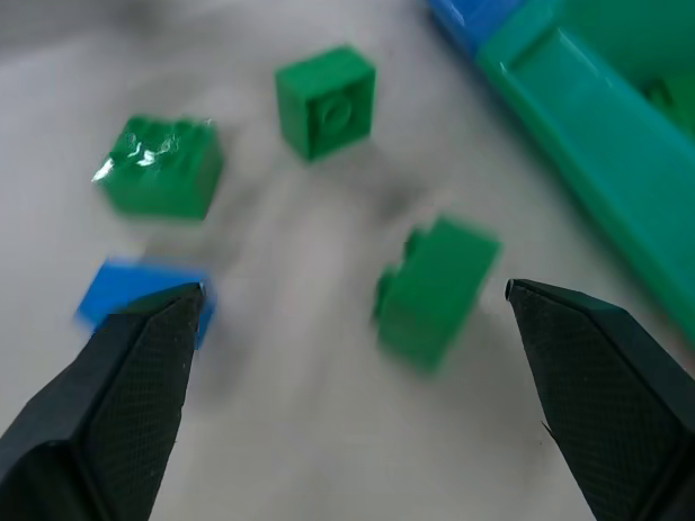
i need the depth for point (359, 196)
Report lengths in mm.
around 180 mm
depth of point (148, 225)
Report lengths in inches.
around 6.7 in
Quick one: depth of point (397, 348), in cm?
around 13.9 cm
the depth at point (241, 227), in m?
around 0.171 m
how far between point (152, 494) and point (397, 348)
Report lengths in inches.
around 3.3 in
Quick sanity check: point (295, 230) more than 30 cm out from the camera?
nope
